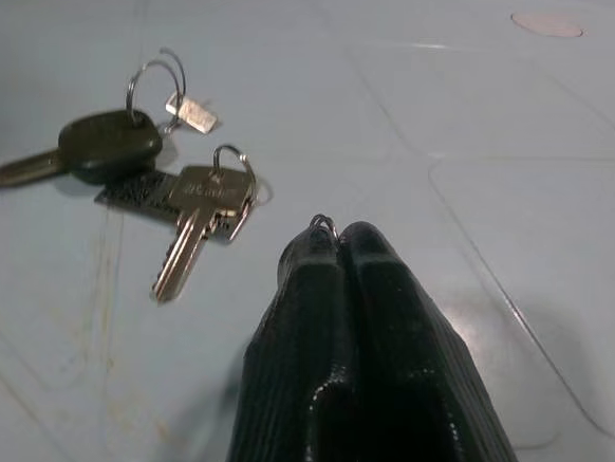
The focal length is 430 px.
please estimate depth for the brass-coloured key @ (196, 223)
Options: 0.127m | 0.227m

0.127m

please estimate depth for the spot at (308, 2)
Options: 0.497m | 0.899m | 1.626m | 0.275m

0.275m

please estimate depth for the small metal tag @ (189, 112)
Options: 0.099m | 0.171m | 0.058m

0.171m

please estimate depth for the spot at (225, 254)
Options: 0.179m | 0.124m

0.124m

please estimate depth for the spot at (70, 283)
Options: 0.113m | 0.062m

0.113m

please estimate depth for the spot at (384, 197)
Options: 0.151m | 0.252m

0.151m

